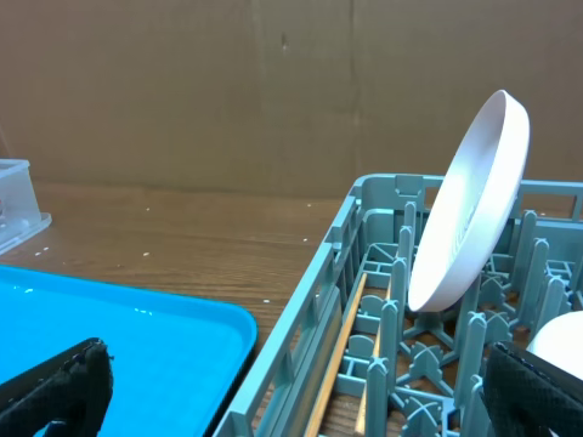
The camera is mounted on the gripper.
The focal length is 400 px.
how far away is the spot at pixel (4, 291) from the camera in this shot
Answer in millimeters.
465 millimeters
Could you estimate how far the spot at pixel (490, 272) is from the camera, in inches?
15.7 inches
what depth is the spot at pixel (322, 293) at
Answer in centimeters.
29.8 centimeters
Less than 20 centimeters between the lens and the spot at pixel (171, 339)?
No
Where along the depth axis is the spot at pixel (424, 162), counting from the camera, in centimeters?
57.2 centimeters
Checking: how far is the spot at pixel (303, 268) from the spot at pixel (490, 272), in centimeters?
20.1 centimeters
